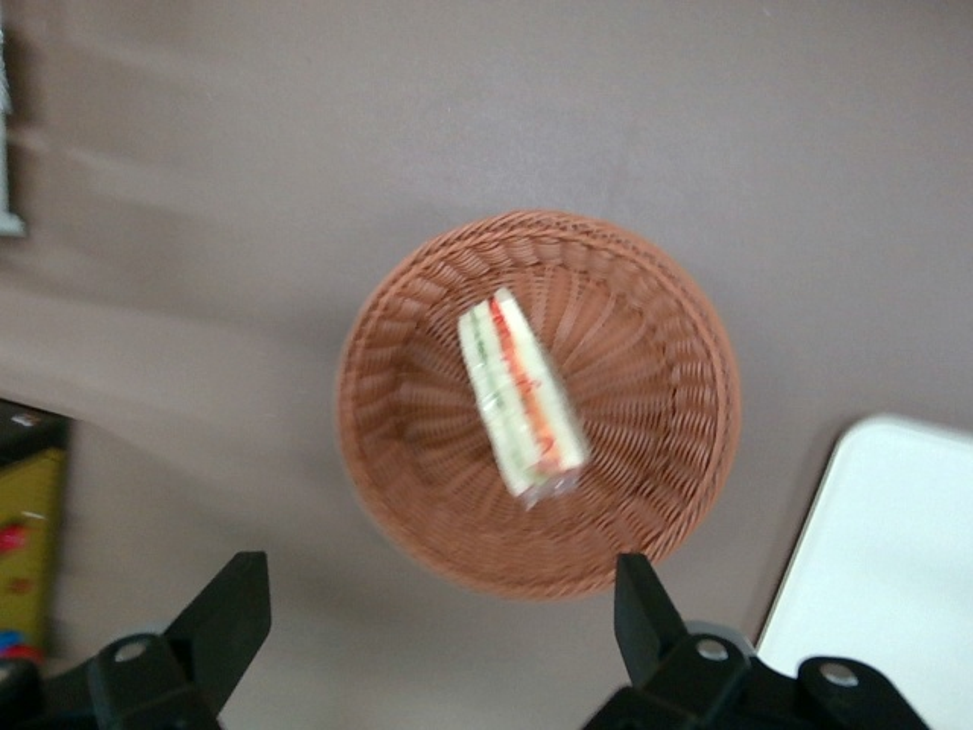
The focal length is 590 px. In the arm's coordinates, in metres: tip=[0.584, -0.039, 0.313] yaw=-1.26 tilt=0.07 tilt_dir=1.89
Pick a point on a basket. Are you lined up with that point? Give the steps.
Basket: at (382, 382)
Where the gripper would land: (493, 393)
Gap right in the image: about -0.091 m
Gap up in the image: about -0.004 m
Image right, in the arm's axes = (cos(yaw), sin(yaw)) = (cos(-1.26), sin(-1.26)) = (0.306, -0.952)
Image up, in the arm's axes = (-sin(yaw), cos(yaw)) = (0.952, 0.306)
Move = gap right * image right + gap up * image up = -0.091 * (0.306, -0.952) + (-0.004) * (0.952, 0.306) = (-0.032, 0.085) m
New position = tip + move = (0.584, -0.039) + (-0.032, 0.085) = (0.552, 0.046) m
Distance to move = sqrt((-0.032)^2 + 0.085^2) = 0.091 m
Lined up (within 0.02 m)? 0.091 >= 0.02, so no
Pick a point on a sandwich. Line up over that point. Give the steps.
Sandwich: at (522, 400)
Where the gripper would land: (493, 393)
Gap right in the image: about 0.019 m
Gap up in the image: about -0.003 m
Image right, in the arm's axes = (cos(yaw), sin(yaw)) = (cos(-1.26), sin(-1.26)) = (0.306, -0.952)
Image up, in the arm's axes = (-sin(yaw), cos(yaw)) = (0.952, 0.306)
Move = gap right * image right + gap up * image up = 0.019 * (0.306, -0.952) + (-0.003) * (0.952, 0.306) = (0.003, -0.019) m
New position = tip + move = (0.584, -0.039) + (0.003, -0.019) = (0.587, -0.058) m
Distance to move = sqrt(0.003^2 + (-0.019)^2) = 0.019 m
Lined up before moving (within 0.02 m)? 0.019 < 0.02, so yes
